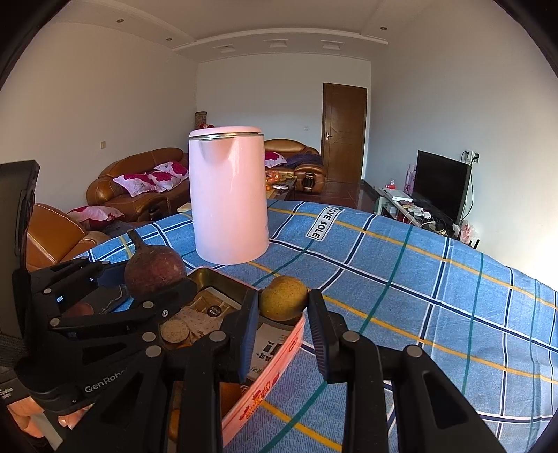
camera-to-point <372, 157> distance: 3.57 m
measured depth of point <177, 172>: 2.54 m
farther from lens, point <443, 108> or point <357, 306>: Point <443, 108>
